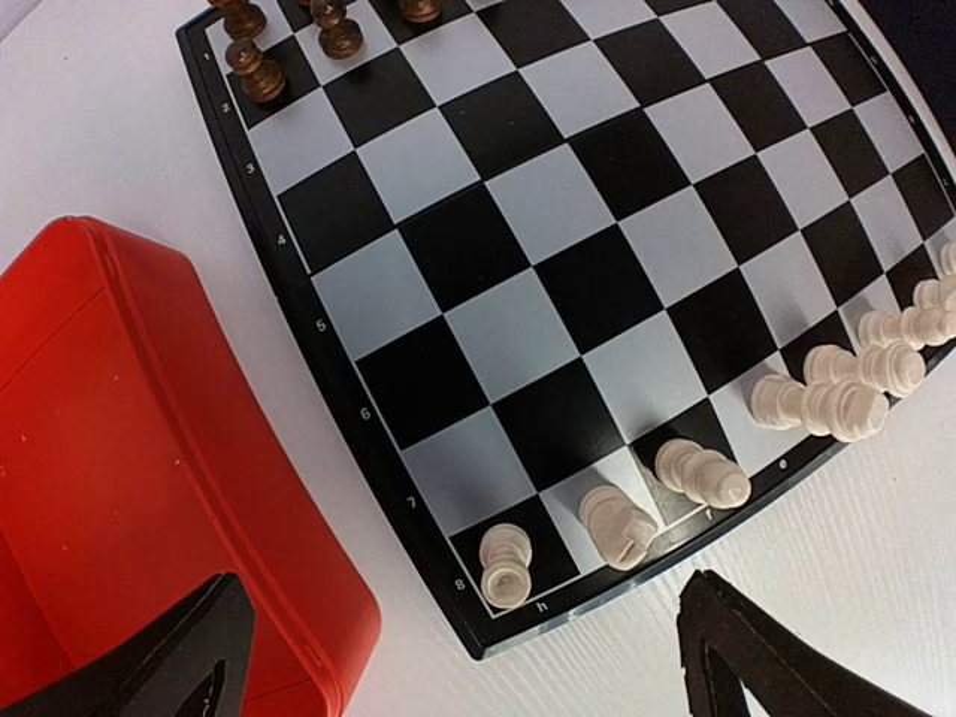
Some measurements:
camera-to-black-and-grey chessboard at pixel 545,223 distance (millimeters)	157
the black-and-grey chessboard at pixel 545,223 left/right of gripper	right
the black-and-grey chessboard at pixel 545,223 vertical offset from gripper line, end-effector frame (millimeters; use signs: + is up)	57
